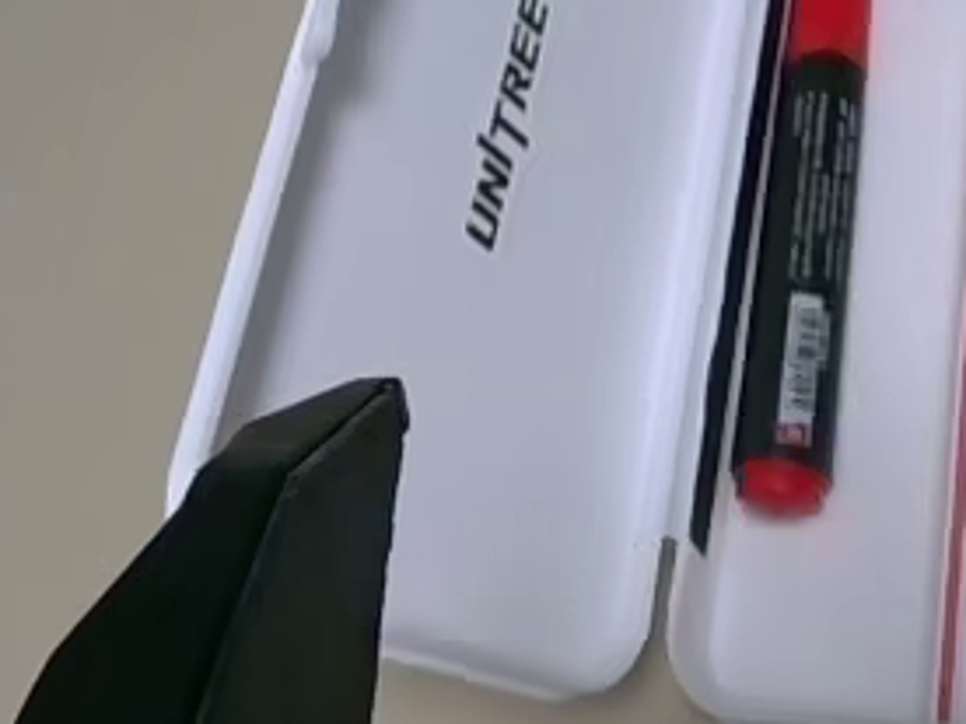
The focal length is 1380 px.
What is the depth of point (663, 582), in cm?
25.3
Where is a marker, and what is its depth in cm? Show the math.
Location: (785, 414)
Edge pixels: (761, 226), (848, 234)
Apparent size = sqrt((848 - 761)^2 + (234 - 226)^2) = 87 px
Physical size: about 1.7 cm
Distance from the camera = focal length * physical size / apparent size = 1380 * 1.7 / 87 = 27.0 cm
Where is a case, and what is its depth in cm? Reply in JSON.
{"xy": [498, 218], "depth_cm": 24.4}
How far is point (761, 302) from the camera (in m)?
0.259
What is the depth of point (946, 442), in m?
0.251
